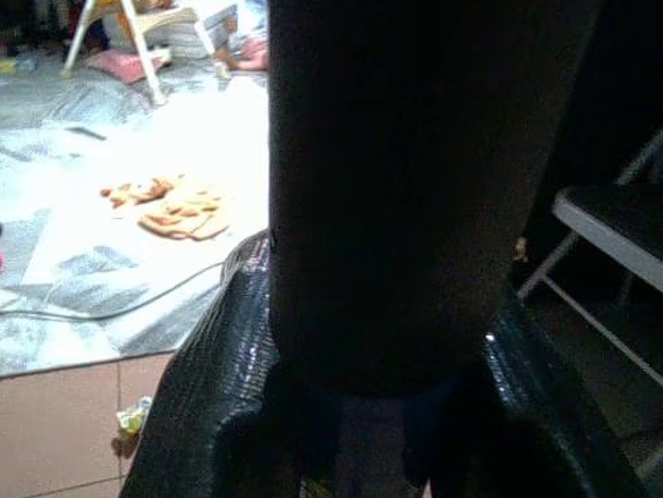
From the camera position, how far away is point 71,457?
0.954 m

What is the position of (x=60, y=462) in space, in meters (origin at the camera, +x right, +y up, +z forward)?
(-0.479, -0.377, 0.945)

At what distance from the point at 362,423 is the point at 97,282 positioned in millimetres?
1401

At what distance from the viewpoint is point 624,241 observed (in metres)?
0.929

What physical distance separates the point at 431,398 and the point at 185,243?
4.896 feet

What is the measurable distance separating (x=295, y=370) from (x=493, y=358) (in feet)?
0.074

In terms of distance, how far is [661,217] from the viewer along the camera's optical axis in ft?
3.243

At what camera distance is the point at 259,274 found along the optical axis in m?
0.067

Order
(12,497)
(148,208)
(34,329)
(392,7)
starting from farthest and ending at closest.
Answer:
(148,208) > (34,329) > (12,497) > (392,7)

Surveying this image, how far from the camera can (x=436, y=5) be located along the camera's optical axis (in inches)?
1.97

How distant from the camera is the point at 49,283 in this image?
4.291 feet

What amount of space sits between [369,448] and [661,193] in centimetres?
118.7

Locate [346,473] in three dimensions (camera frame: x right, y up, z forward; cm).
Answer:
(0.2, -2.8, 6.9)

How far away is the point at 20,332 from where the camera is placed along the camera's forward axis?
46.13 inches

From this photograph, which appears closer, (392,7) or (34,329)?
(392,7)

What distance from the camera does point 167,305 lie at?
129.2 centimetres

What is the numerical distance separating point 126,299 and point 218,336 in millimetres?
1330

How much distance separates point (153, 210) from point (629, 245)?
120.8cm

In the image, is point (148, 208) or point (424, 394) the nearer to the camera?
point (424, 394)

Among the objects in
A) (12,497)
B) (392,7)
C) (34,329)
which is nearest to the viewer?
(392,7)

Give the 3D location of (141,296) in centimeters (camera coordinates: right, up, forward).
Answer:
(-46.6, -11.6, 130.9)

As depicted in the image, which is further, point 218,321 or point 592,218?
point 592,218

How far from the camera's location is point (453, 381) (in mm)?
64
